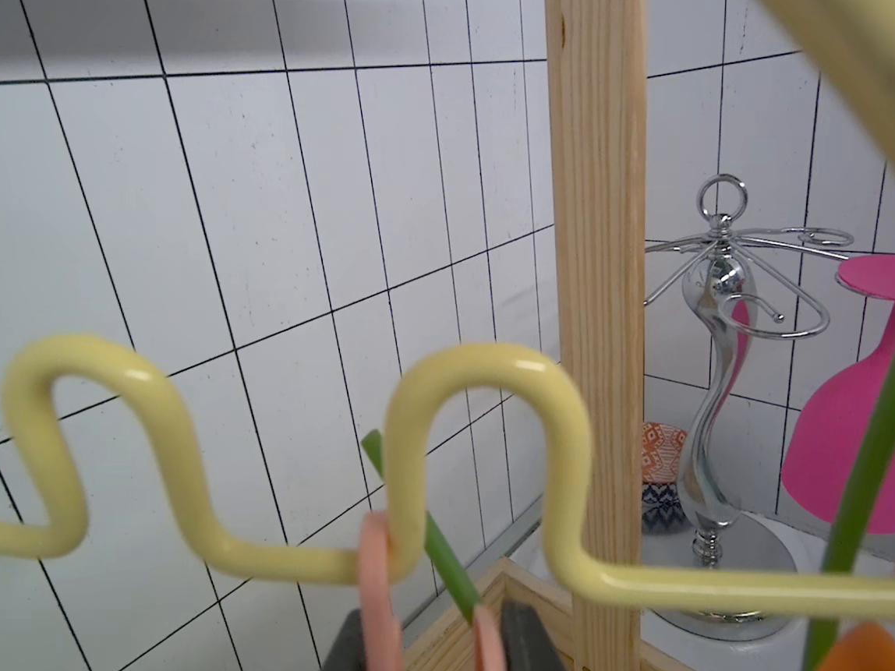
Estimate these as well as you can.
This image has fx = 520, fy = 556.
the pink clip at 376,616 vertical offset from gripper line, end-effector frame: 0.8 inches up
